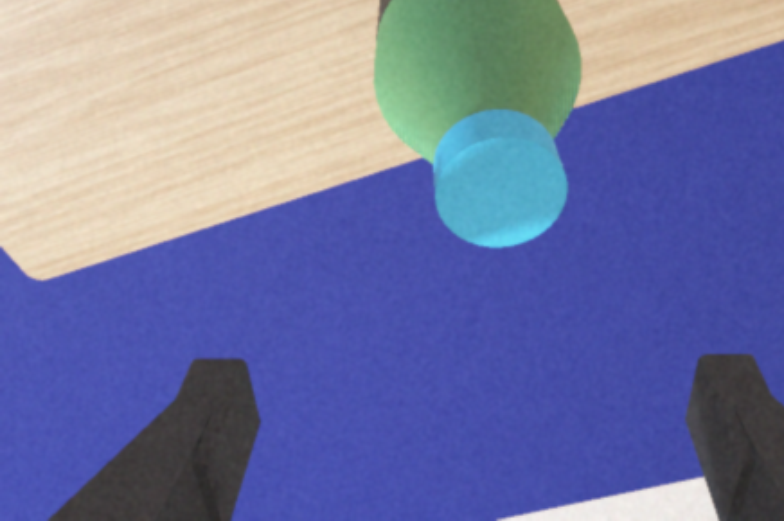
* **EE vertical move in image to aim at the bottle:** up
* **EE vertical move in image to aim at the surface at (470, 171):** up
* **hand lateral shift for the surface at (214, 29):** 122 mm to the left
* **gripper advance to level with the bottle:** 71 mm
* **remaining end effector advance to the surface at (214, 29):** 232 mm
